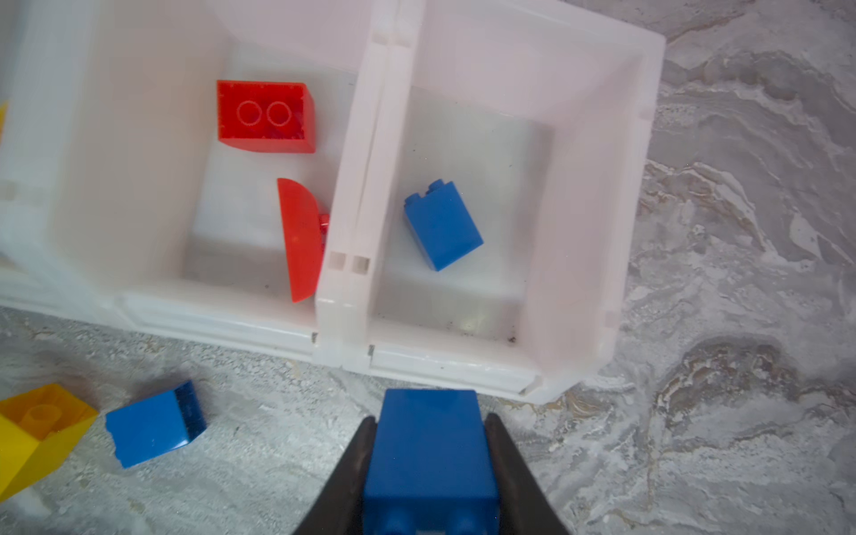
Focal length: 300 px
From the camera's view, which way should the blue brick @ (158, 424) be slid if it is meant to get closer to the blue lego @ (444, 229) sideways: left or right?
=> Right.
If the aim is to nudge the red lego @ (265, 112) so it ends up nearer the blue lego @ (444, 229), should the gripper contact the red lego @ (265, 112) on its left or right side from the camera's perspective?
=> Left.
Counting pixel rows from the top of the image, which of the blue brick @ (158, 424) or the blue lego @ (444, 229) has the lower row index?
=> The blue lego.
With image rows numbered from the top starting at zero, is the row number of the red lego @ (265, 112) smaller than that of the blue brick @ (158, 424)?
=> Yes.
